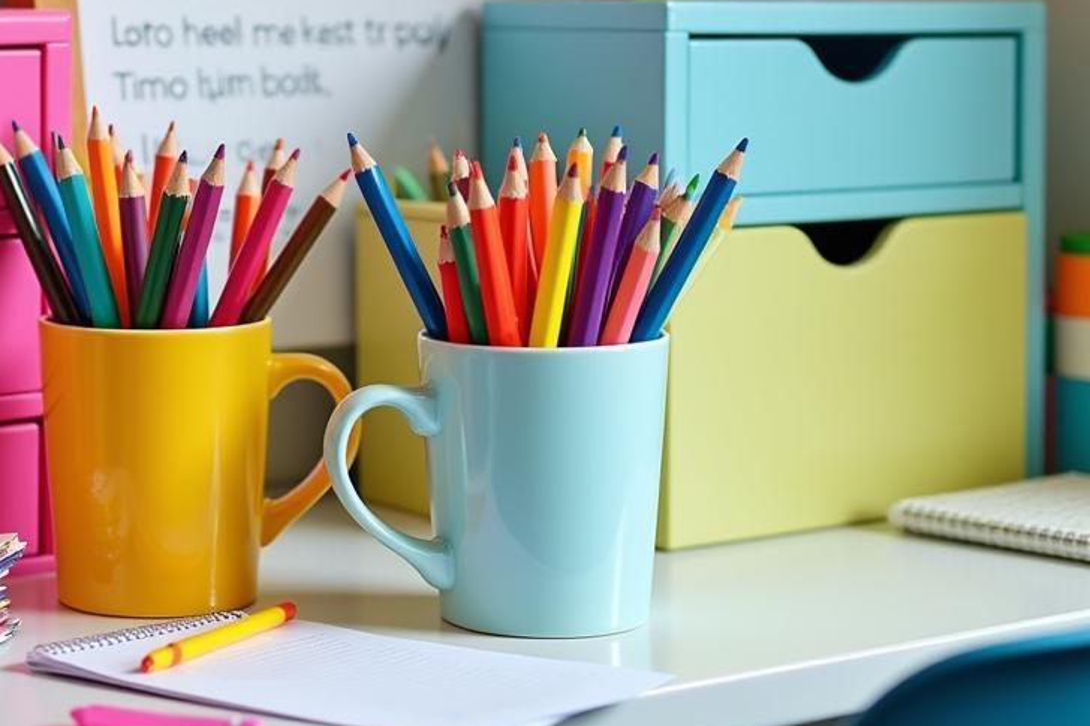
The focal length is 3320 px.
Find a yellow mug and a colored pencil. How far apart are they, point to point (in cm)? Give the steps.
Yellow mug: at (168, 464), depth: about 118.3 cm
Colored pencil: at (107, 205), depth: about 122.7 cm
Gap in the image plane: about 9.6 cm
Depth gap = 122.7 - 118.3 = 4.4 cm
Total distance = sqrt(gap in the image plane^2 + depth gap^2) = sqrt(9.6^2 + 4.4^2) = 10.6 cm
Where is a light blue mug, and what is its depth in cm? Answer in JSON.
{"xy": [529, 482], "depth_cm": 116.9}
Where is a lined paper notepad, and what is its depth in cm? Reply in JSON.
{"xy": [360, 678], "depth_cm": 111.9}
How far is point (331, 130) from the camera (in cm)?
143.3
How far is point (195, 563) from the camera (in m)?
1.192
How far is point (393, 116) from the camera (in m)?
1.453
